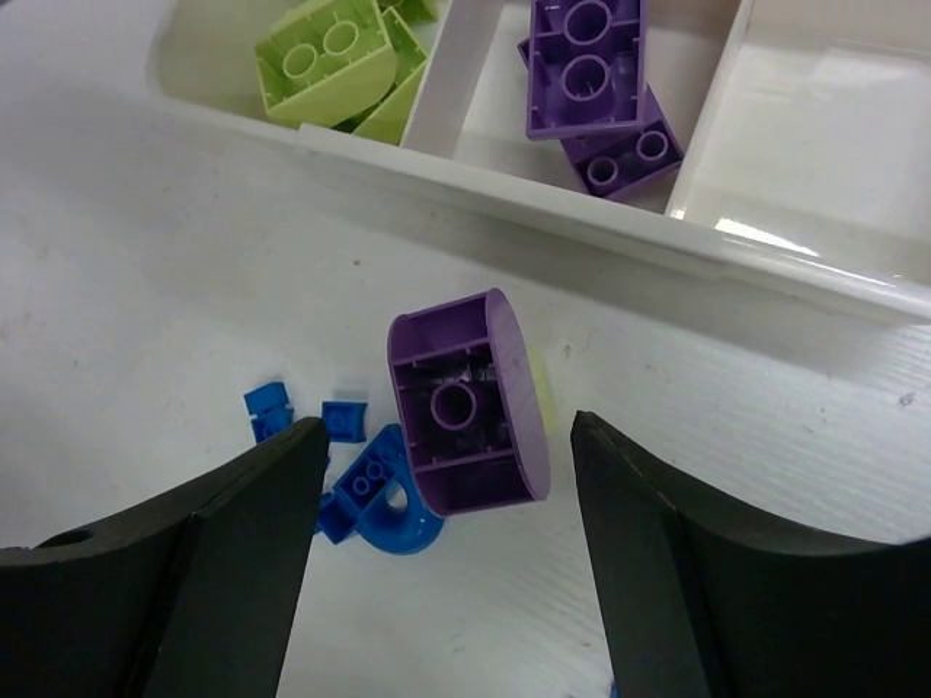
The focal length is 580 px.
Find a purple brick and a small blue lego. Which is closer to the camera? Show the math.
Purple brick: at (476, 447), depth ≈ 15.7 cm
Small blue lego: at (344, 418), depth ≈ 22.4 cm
Depths: 15.7 < 22.4
Answer: purple brick
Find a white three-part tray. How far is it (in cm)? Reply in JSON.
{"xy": [796, 101], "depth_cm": 18.3}
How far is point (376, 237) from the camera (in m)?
0.233
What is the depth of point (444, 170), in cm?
15.6
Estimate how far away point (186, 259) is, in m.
0.263
